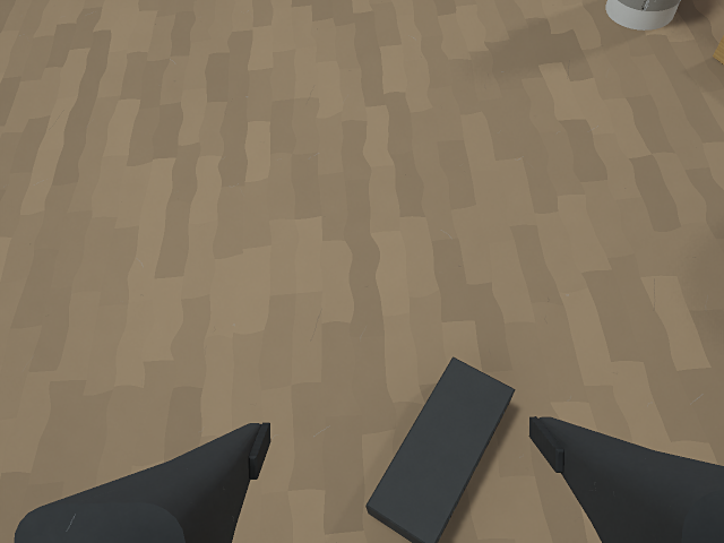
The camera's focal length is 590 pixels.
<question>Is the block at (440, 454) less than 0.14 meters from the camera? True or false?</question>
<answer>False</answer>
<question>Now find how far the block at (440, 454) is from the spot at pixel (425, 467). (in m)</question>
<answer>0.009 meters</answer>
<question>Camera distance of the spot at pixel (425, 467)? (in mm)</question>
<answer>251 millimeters</answer>
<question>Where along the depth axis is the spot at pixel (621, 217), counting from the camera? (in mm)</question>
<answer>337 millimeters</answer>
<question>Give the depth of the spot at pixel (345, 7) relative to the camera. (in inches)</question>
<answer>18.1 inches</answer>
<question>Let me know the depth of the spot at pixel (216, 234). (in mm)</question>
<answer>350 millimeters</answer>
